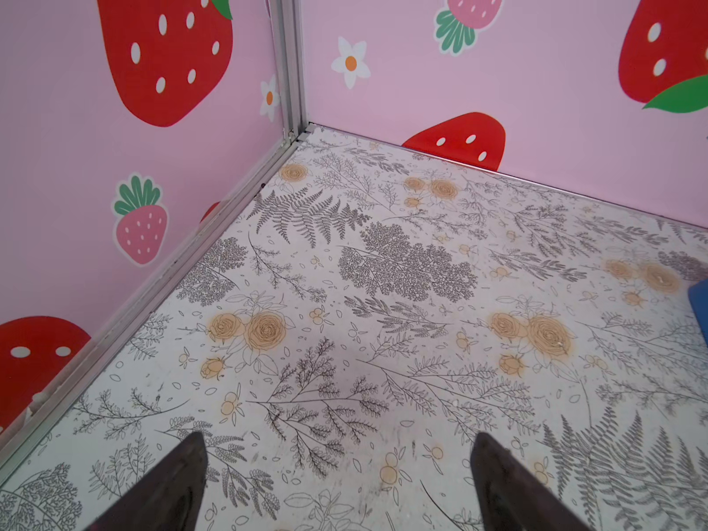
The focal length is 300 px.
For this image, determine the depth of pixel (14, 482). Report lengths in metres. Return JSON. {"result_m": 0.200}
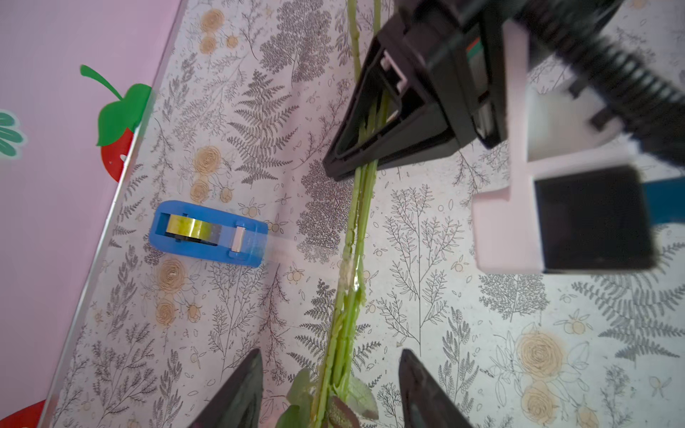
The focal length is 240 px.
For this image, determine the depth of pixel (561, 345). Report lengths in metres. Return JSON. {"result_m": 0.222}
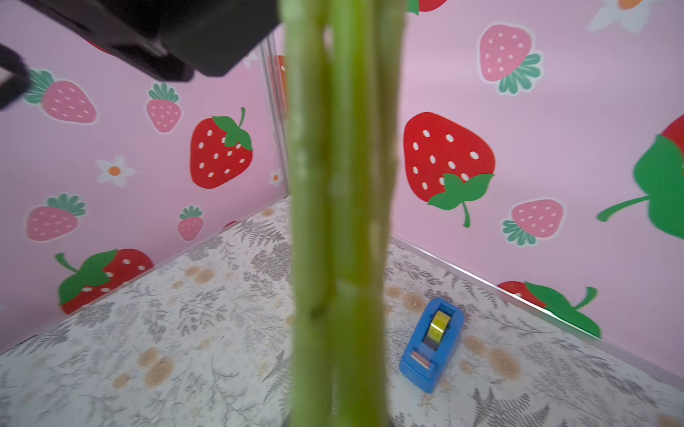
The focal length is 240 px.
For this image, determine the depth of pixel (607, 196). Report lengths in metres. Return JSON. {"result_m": 0.324}
